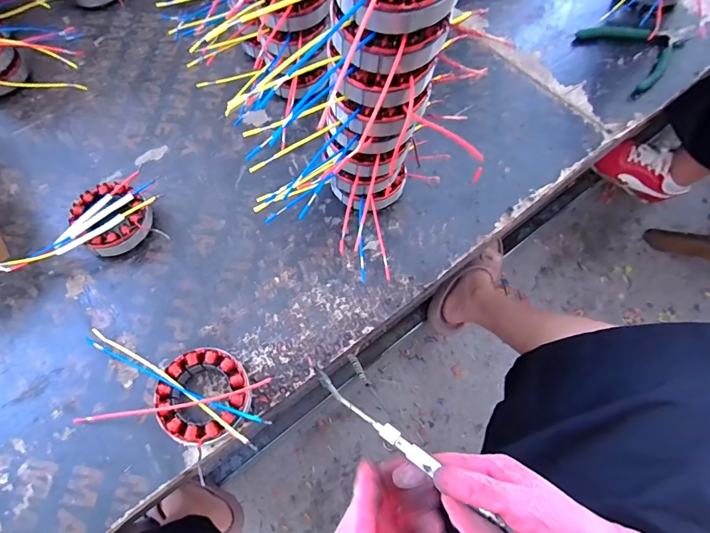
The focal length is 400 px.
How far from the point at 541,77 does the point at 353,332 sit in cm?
44.5

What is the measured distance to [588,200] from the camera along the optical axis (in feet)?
3.837

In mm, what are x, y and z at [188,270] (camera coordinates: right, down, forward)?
(-193, 5, 443)

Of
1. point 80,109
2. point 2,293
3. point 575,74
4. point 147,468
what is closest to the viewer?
point 147,468

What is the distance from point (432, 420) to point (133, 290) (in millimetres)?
719

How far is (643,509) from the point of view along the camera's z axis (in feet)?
1.277

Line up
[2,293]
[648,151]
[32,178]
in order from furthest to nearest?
[648,151], [32,178], [2,293]

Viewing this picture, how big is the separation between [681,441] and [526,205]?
278mm

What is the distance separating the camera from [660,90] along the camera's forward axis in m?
0.587

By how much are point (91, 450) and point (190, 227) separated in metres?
0.257

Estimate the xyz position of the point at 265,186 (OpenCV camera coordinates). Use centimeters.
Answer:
(-11.5, -10.0, 50.1)

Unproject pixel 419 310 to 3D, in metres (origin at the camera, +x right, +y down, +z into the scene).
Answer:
(0.129, 0.094, 0.858)

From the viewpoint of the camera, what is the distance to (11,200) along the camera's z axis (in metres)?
0.464

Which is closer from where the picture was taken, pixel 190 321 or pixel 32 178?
pixel 190 321

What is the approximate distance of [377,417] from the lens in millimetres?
900

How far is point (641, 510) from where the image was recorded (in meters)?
0.390

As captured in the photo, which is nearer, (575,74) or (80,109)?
(80,109)

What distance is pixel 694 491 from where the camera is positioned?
387 mm

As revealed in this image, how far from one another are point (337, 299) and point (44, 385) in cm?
31.5

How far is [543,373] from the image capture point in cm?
59.9

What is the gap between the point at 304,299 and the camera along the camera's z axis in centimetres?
43.6

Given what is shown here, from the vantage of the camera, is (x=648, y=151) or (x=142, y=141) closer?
(x=142, y=141)
